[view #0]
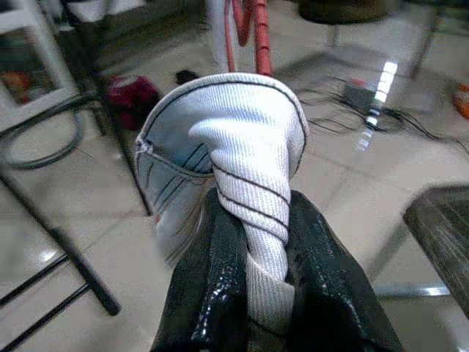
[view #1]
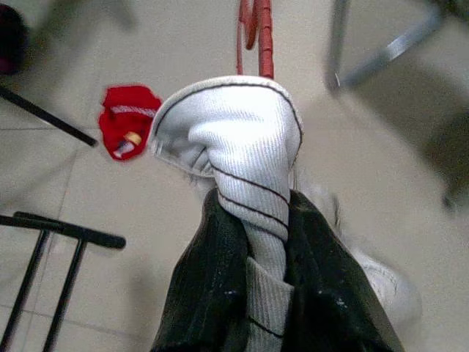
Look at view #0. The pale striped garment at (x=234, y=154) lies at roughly 0.07 m from the camera.
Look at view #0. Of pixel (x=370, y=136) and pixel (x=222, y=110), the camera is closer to pixel (x=222, y=110).
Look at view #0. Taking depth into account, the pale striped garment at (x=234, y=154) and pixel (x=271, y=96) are 0.02 m apart.
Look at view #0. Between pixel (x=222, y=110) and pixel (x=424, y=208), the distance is 0.56 m.
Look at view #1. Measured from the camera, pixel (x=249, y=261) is 0.06 m away.
